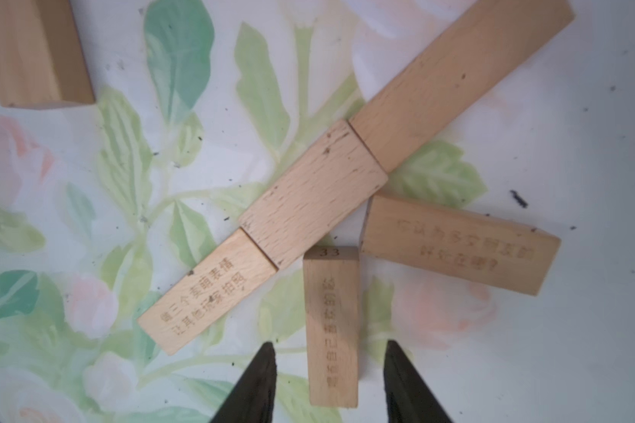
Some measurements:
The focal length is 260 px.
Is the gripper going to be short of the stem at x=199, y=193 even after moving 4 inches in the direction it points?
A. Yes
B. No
B
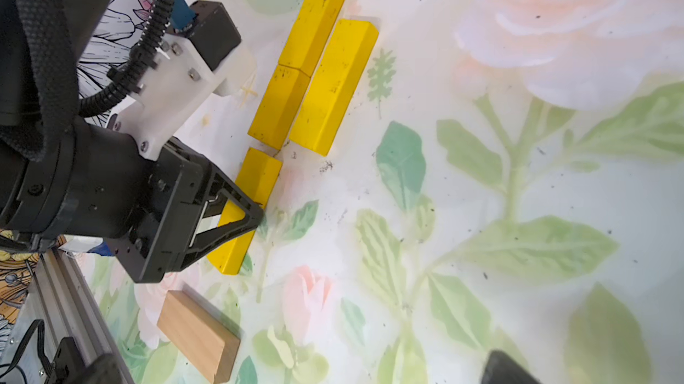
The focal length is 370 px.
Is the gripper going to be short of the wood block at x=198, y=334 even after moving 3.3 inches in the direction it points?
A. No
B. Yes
B
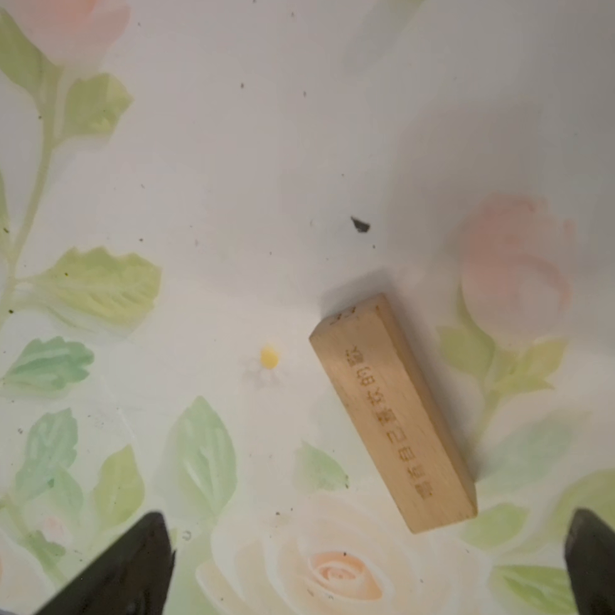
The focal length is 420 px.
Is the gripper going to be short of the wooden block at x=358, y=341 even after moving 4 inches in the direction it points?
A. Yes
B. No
B
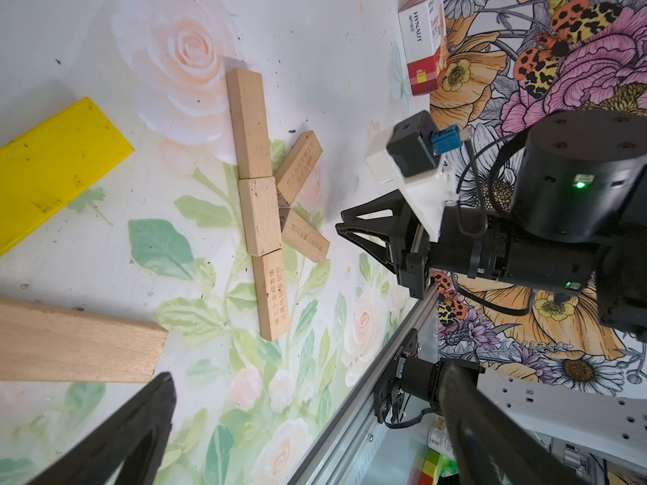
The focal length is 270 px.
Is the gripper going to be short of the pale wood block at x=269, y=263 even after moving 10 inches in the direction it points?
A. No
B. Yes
A
